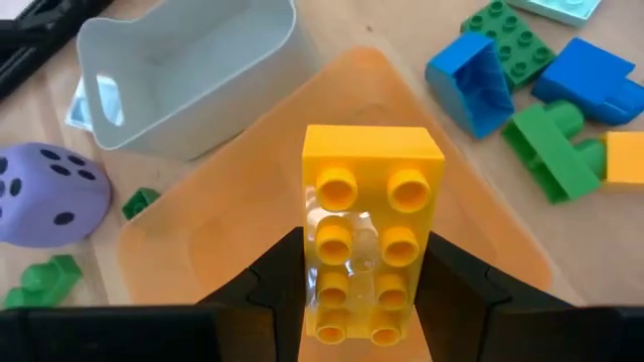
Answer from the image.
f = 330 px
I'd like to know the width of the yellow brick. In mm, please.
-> 31 millimetres
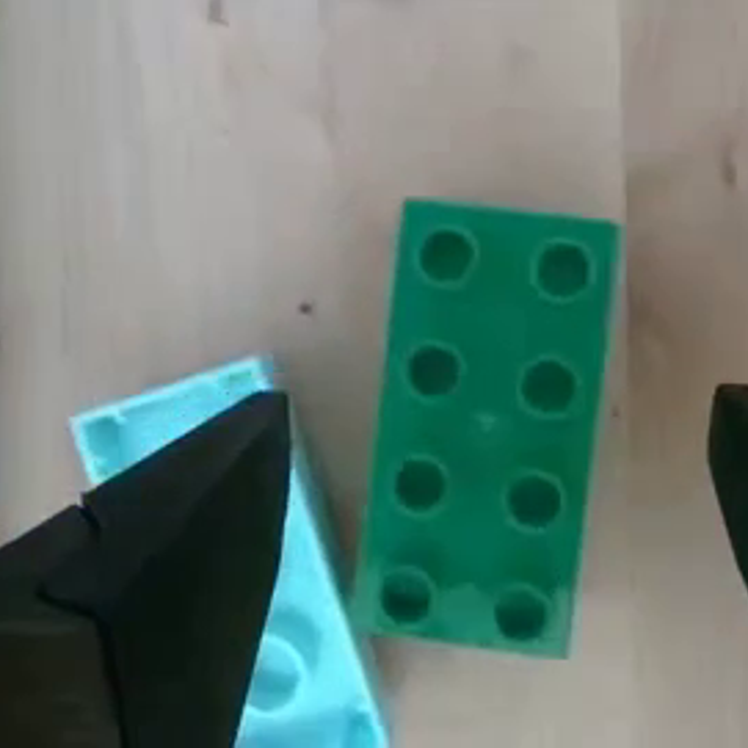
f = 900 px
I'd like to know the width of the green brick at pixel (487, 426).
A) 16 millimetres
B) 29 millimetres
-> B
